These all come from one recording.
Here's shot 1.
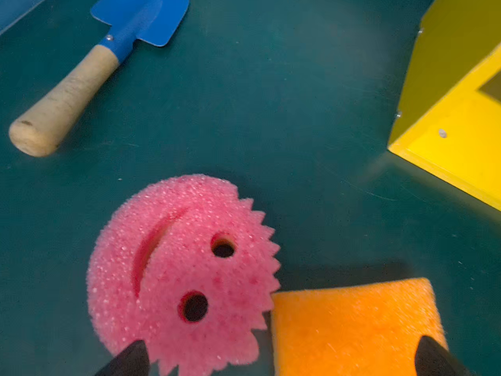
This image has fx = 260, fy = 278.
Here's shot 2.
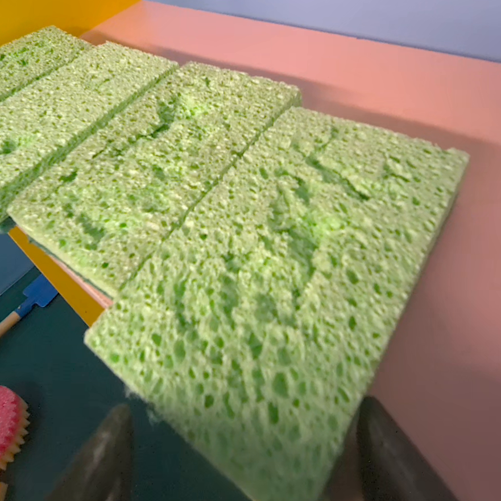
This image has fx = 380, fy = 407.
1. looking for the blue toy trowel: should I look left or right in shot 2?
Left.
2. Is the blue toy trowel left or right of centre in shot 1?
Left.
